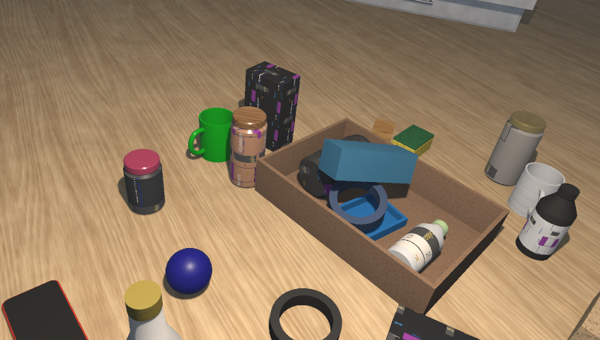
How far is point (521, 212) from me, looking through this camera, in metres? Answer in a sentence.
It's roughly 0.880 m from the lens.
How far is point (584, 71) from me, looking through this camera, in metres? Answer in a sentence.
It's about 1.582 m away.
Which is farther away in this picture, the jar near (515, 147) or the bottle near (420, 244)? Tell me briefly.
The jar, by depth.
